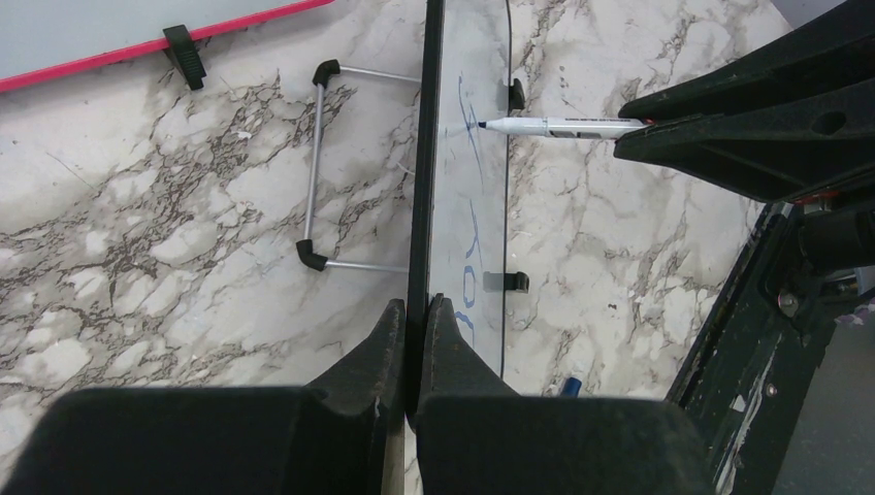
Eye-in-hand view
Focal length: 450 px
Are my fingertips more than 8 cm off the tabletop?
Yes.
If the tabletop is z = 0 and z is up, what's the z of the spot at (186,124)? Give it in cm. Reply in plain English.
It's 0.0 cm up.
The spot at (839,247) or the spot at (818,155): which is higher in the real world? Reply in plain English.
It's the spot at (818,155).
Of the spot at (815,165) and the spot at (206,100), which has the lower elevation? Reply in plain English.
It's the spot at (206,100).
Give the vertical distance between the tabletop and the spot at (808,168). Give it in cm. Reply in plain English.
Its height is 21.2 cm.
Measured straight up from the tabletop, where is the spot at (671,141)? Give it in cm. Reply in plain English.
Its height is 18.6 cm.
